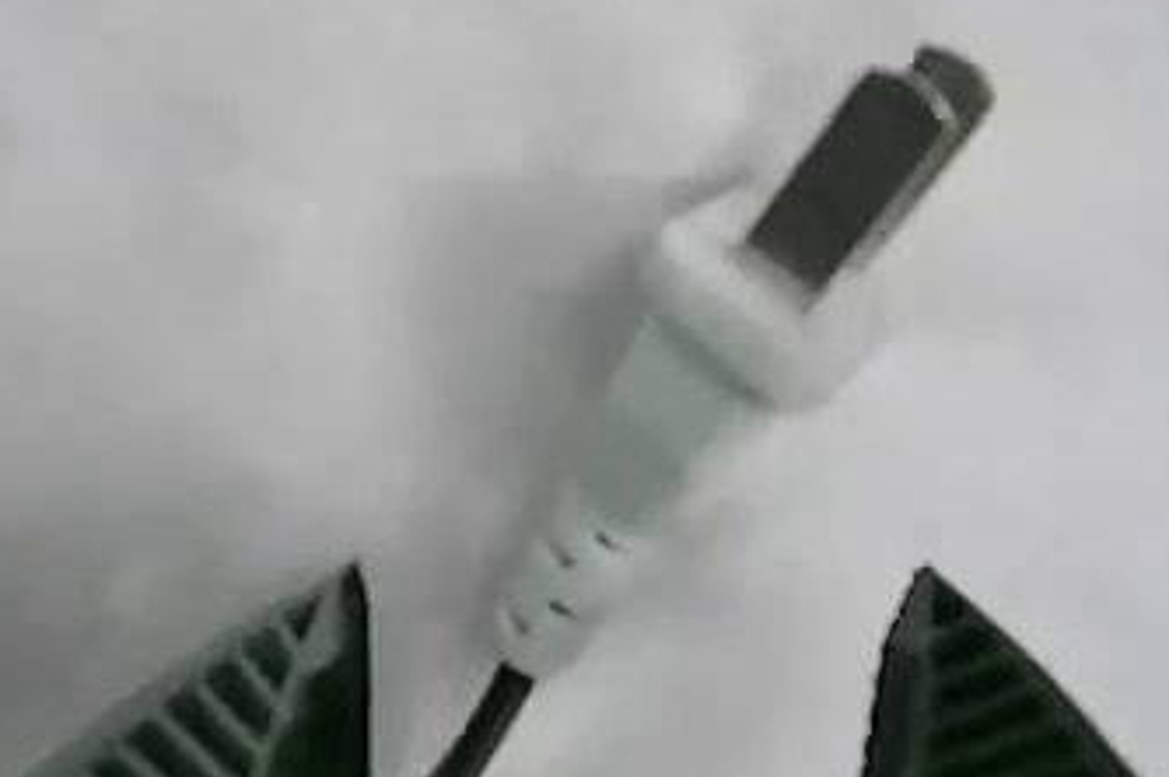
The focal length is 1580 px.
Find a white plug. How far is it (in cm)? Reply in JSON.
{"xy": [757, 323], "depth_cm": 10.6}
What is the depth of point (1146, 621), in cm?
14.7
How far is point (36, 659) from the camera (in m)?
0.122
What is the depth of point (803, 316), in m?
0.105
